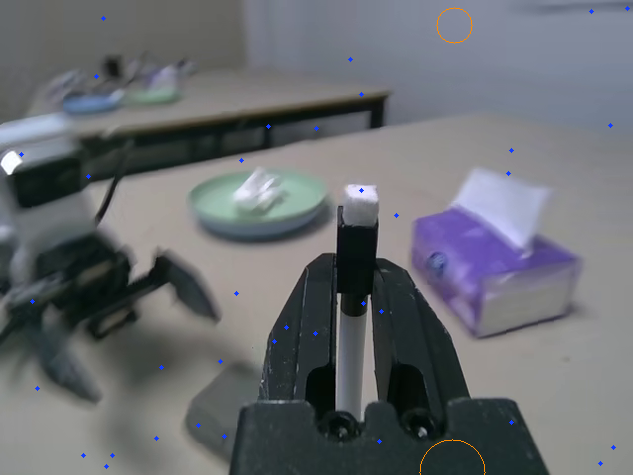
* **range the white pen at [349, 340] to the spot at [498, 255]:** 24.4 centimeters
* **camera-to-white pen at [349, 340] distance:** 12.6 centimeters
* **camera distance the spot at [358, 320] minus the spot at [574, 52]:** -112.2 centimeters
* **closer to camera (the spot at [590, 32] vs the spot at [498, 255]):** The spot at [498, 255]
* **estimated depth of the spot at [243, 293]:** 37.9 centimeters
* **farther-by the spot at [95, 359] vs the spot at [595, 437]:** 5.5 centimeters
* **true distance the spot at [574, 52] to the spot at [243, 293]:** 141.2 centimeters
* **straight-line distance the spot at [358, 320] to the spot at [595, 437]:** 22.9 centimeters
